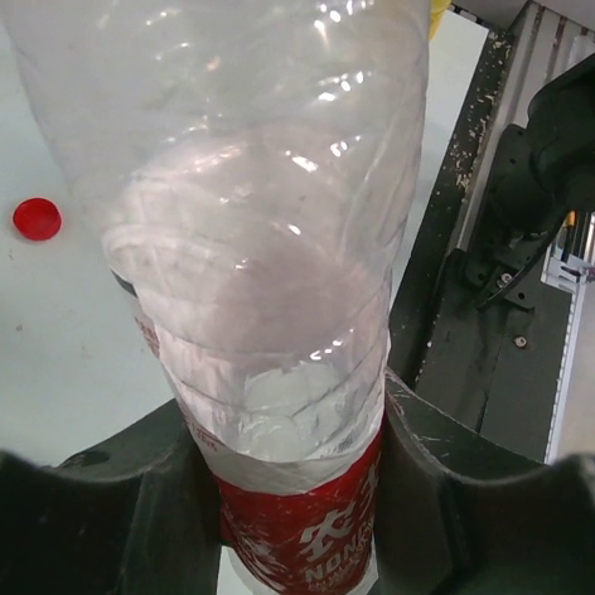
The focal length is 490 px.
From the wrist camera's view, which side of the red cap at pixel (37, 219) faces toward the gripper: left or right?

Right

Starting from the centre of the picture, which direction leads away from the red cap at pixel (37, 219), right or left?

Right

